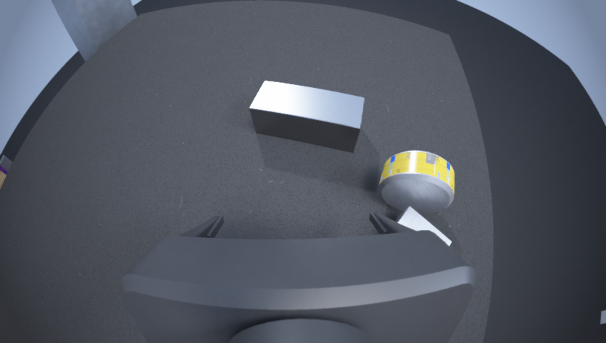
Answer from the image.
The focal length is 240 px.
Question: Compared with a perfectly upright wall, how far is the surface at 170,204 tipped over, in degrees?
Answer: 90°

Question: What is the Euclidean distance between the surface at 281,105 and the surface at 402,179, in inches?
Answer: 6.6 in

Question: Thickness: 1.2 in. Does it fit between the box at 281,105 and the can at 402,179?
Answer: yes

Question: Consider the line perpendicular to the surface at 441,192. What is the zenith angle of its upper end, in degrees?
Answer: 89°

